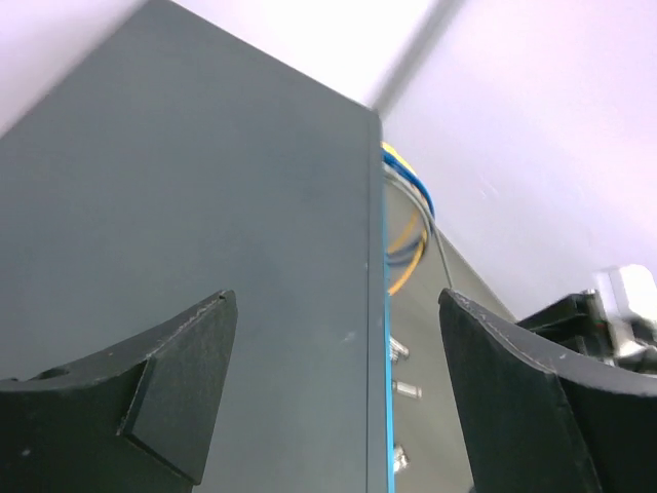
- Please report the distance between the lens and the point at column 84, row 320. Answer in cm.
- approximately 21.1 centimeters
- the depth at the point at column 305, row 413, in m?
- approximately 0.244 meters
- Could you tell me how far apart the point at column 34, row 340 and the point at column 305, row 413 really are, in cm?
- approximately 15.0 centimeters
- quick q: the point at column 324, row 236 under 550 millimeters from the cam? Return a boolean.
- true
